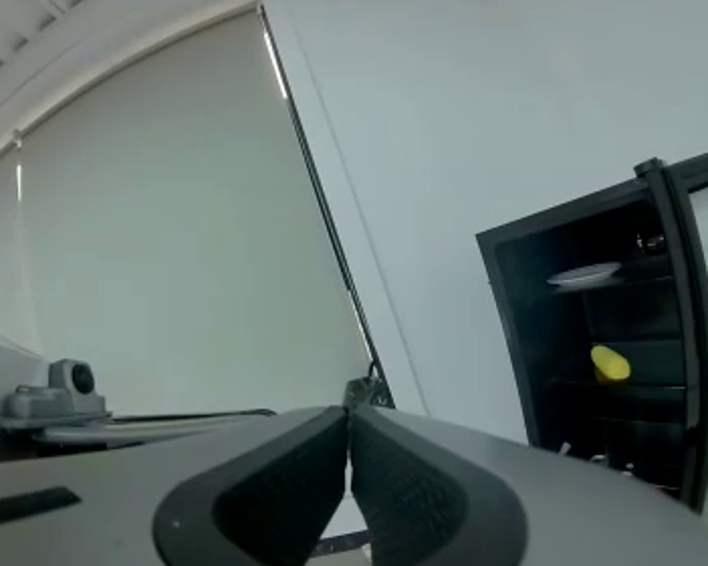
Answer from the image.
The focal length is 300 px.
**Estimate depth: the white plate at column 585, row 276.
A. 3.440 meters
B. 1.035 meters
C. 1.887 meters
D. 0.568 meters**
D

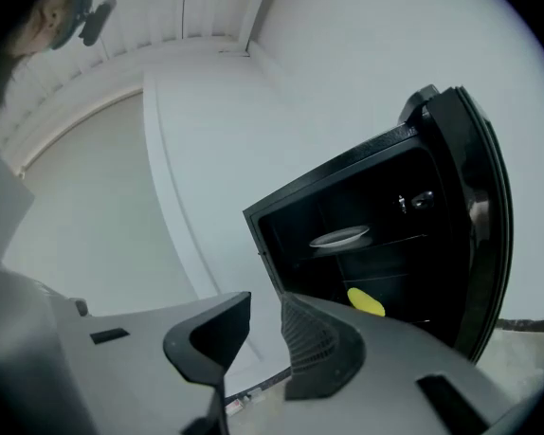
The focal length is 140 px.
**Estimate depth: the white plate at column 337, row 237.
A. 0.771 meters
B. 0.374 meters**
B

